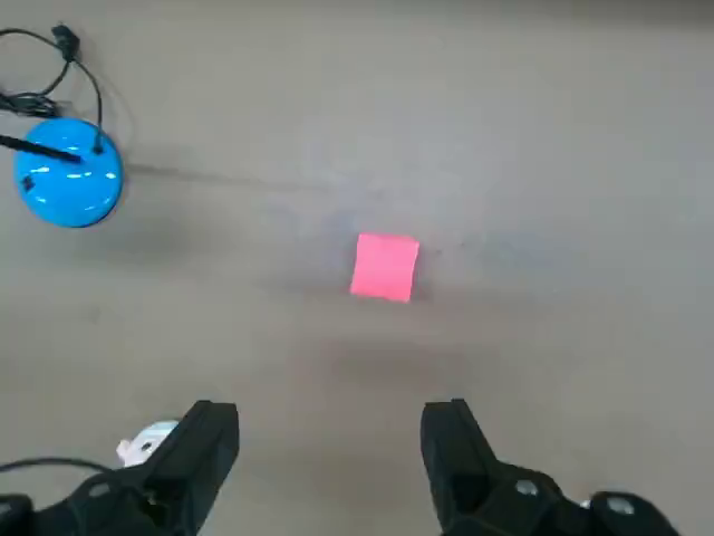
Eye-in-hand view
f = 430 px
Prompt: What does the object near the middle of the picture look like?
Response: a pink square sticky note

Prompt: From this vantage point, how far off is the point @ [385, 268]?
Response: It's about 424 mm away.

Prompt: How far is point [331, 70] from where the picture was taken?
Response: Somewhere near 526 mm.

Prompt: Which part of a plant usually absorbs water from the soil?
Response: the roots

Prompt: Looking at this photo, what's the depth of point [466, 384]?
Response: Point [466, 384] sits about 556 mm away.

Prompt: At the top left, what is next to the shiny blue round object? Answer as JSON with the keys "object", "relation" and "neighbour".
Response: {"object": "blue round object", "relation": "next to", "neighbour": "black cable"}

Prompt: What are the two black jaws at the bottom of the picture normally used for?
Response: gripping and picking up objects

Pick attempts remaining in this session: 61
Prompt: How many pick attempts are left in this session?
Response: 61 attempts

